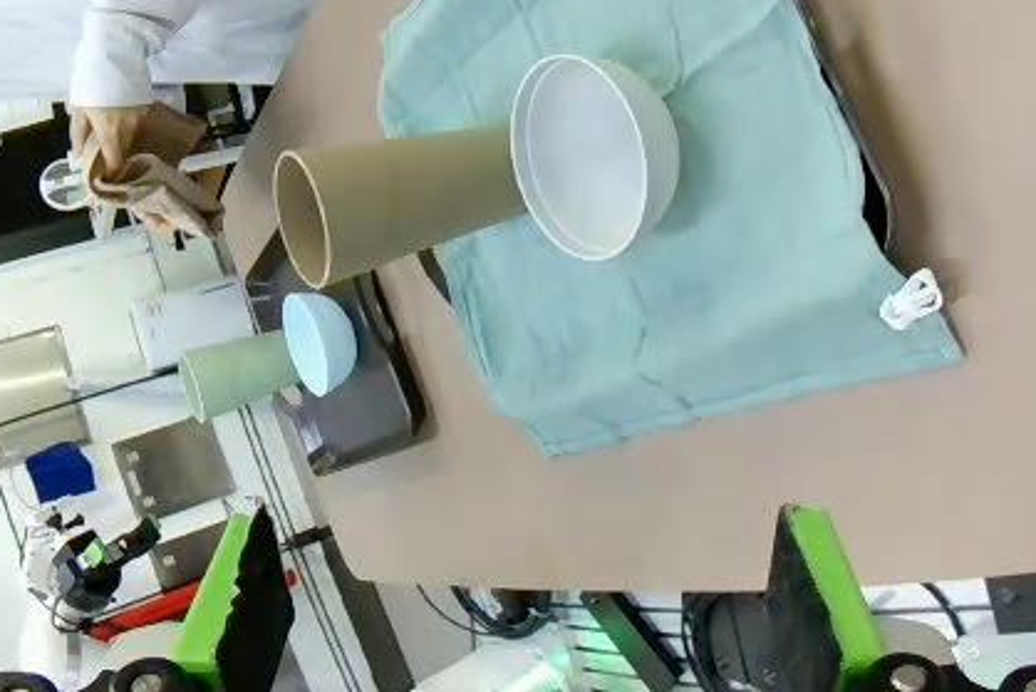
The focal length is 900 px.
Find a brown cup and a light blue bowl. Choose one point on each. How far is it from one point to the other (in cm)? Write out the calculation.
Brown cup: at (363, 207), depth ~ 52.7 cm
Light blue bowl: at (318, 331), depth ~ 90.2 cm
Gap in the image plane ~ 13.2 cm
Depth gap = 90.2 - 52.7 = 37.5 cm
Straight-line distance = sqrt(gap in the image plane**2 + depth gap**2) = sqrt(13.2**2 + 37.5**2) = 39.8 cm
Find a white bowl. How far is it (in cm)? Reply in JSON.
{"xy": [593, 145], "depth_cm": 51.8}
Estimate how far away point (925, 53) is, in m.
0.368
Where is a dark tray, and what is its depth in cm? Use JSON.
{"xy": [373, 417], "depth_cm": 96.8}
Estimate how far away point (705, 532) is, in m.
0.632
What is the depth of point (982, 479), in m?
0.404
